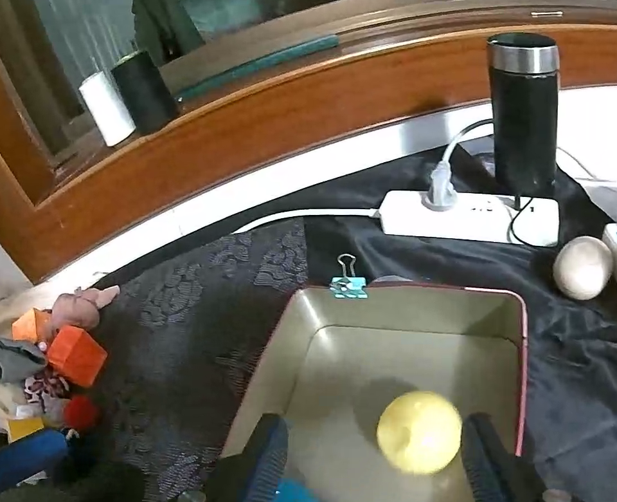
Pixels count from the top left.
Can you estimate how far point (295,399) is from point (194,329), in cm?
16.0
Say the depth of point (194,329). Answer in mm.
405
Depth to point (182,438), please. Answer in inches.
12.1
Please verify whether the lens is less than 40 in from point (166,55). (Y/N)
N
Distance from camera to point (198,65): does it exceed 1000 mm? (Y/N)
N
